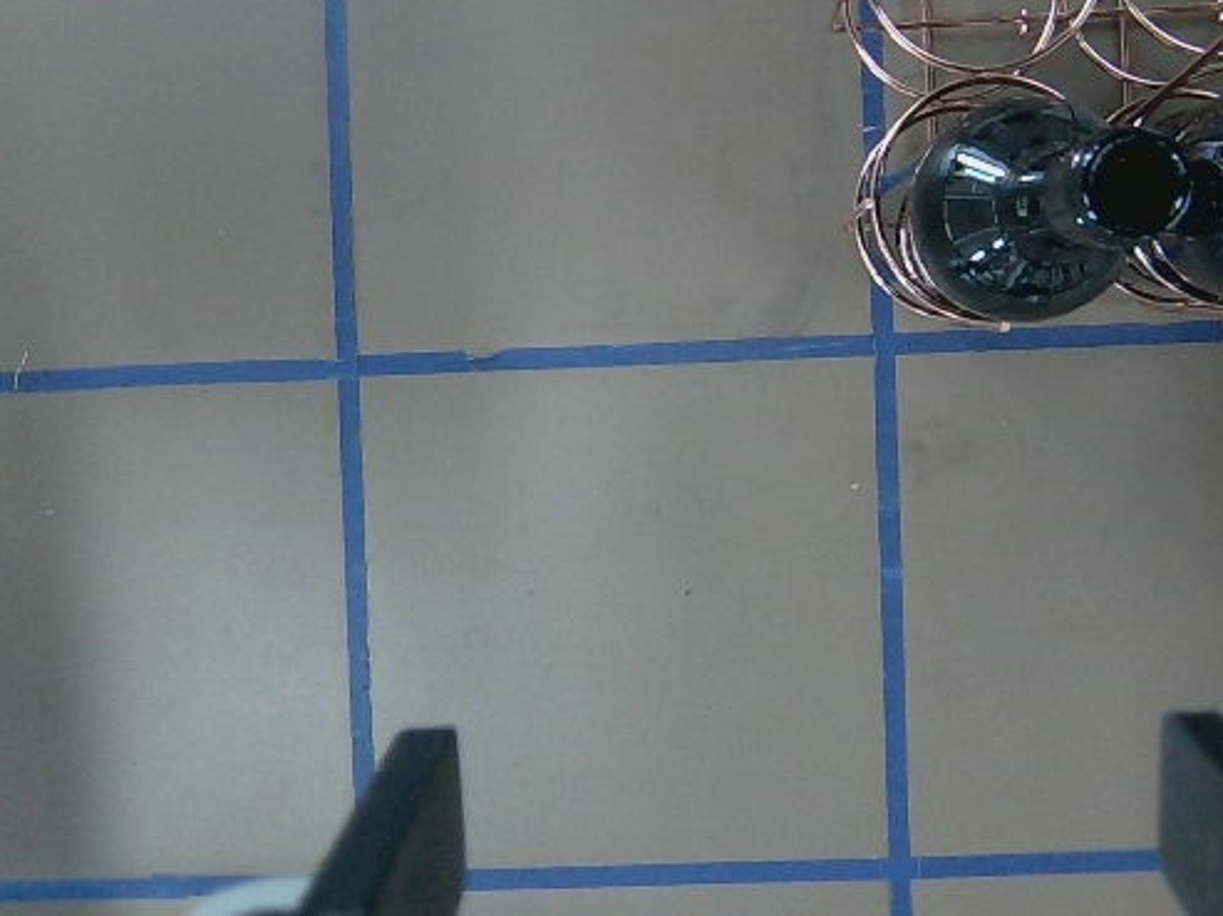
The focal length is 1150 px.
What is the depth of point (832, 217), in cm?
51.8
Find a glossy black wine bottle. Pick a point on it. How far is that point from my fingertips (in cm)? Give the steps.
Where the fingertips would meet: pixel (804, 744), depth: about 16.0 cm
Glossy black wine bottle: pixel (1000, 207), depth: about 33.7 cm
Ahead = object depth - fingertip depth = 33.7 - 16.0 = 17.7 cm
Right of the fingertips: about 7.0 cm
Down from the fingertips: about -9.1 cm
Distance = sqrt(ahead^2 + right^2 + down^2) = sqrt(17.7^2 + 7.0^2 + (-9.1)^2) = 21.1 cm
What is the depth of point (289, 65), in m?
0.522
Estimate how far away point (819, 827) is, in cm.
52.3
